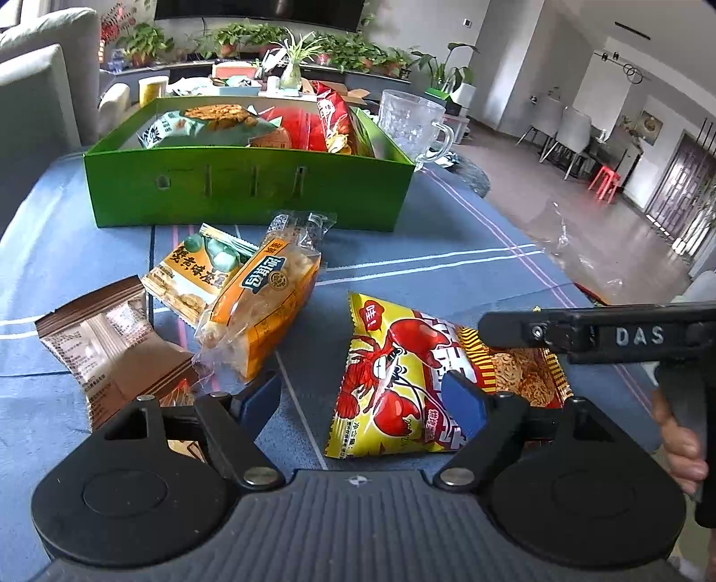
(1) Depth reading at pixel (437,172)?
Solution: Depth: 0.455 metres.
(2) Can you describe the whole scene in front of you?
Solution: Several packaged snacks lie on a table with a blue striped cloth, in front of an open green box holding more packets. A clear glass mug stands beside the box, and my black gripper is in the foreground with a hand at the right edge. Behind the table is a room with a grey sofa, potted plants, and white chairs.
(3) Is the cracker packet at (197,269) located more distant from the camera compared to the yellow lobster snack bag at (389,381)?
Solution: yes
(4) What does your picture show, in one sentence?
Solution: It shows a black gripper over a blue-covered table with wrapped snacks and a green box, in a room with plants and chairs.
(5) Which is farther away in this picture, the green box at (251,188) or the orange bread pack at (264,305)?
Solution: The green box is farther.
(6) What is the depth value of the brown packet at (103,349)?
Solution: 0.124 metres, roughly.
